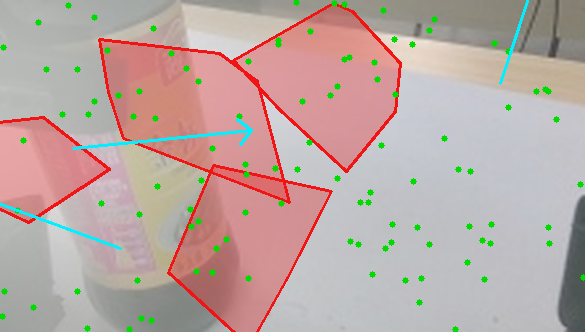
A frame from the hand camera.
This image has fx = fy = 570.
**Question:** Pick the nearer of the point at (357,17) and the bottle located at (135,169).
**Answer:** bottle located at (135,169)

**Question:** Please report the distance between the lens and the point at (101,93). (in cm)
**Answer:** 15.2

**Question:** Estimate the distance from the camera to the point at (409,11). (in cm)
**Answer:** 155.4

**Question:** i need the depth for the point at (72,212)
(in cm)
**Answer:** 19.1

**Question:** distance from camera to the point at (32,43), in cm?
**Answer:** 15.4

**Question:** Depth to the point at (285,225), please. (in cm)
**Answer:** 28.8

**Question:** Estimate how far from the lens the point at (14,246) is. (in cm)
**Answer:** 7.5

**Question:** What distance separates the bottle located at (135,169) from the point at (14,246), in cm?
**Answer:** 10.8

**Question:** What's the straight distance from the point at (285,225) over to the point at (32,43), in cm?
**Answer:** 16.3

